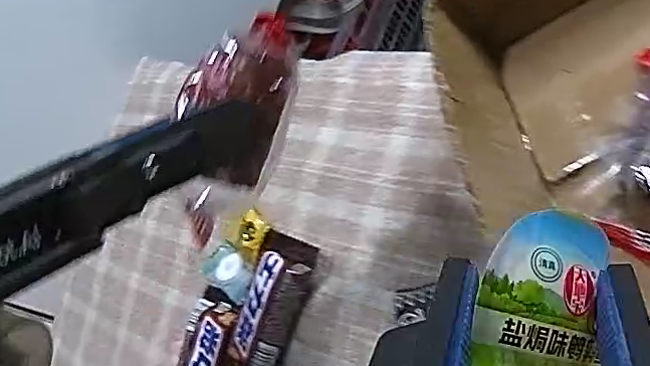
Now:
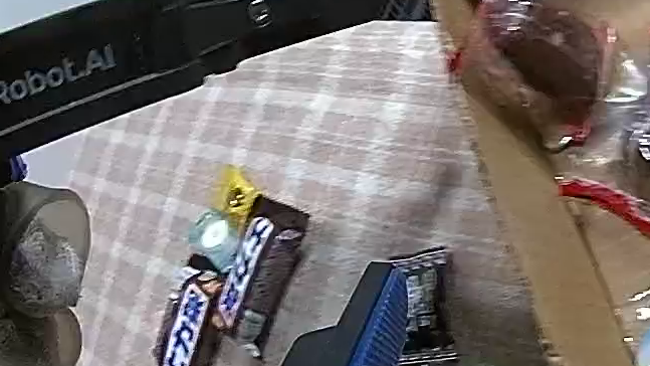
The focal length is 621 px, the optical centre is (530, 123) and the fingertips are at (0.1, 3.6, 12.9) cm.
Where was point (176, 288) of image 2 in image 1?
[193, 319]
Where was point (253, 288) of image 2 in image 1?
[266, 320]
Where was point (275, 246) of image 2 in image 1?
[286, 281]
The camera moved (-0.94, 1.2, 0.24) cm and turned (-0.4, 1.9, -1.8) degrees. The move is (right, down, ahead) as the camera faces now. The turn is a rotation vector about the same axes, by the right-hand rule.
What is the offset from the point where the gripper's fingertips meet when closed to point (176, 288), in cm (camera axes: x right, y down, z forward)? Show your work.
Same point in image 1: (193, 319)
Lens distortion: too large to triangulate
Estimated depth ~ 28.3 cm
Right of the camera ~ -18.9 cm
Down from the camera ~ 8.8 cm
From the fingertips = (right, down, depth) - fingertips = (-18.9, 8.8, 28.3) - (0.1, 3.6, 12.9) = (-19.0, 5.2, 15.4) cm
Would the fingertips close on that exact spot? no
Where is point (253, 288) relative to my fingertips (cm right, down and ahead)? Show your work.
Same point in image 1: (266, 320)
Lens distortion: too large to triangulate
Estimated depth ~ 26.3 cm
Right of the camera ~ -13.0 cm
Down from the camera ~ 7.7 cm
From the fingertips = (right, down, depth) - fingertips = (-13.0, 7.7, 26.3) - (0.1, 3.6, 12.9) = (-13.1, 4.1, 13.4) cm
Would the fingertips close on that exact spot? no
